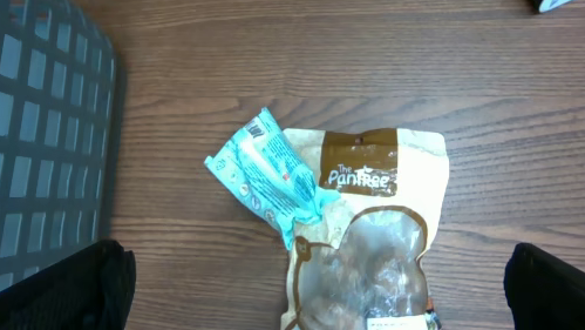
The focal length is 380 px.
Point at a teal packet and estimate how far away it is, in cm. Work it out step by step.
Pixel: (257, 167)
Opposite edges: (245, 206), (299, 158)
Size in the image = sqrt((299 - 245)**2 + (206 - 158)**2) = 72 px
True size ~ 6.4 cm
Distance from the camera = focal length * true size / size in the image = 380 * 6.4 / 72 = 33.8 cm
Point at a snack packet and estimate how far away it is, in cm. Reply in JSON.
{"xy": [356, 278], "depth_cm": 31.6}
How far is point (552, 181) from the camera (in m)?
0.346
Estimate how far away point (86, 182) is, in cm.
31.4
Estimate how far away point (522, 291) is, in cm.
8.5
